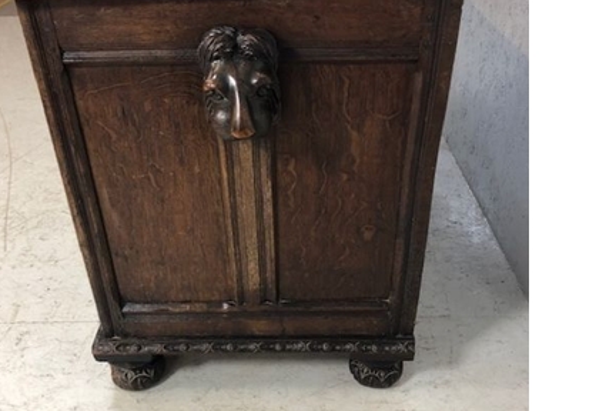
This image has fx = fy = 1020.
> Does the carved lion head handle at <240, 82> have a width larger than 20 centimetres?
No
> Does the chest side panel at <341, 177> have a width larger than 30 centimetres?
No
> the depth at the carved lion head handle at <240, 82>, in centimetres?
141.0 centimetres
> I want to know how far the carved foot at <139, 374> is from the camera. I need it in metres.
1.777 metres
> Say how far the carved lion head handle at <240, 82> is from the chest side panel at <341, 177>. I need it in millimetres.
257 millimetres
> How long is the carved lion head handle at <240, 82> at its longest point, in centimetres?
15.4 centimetres
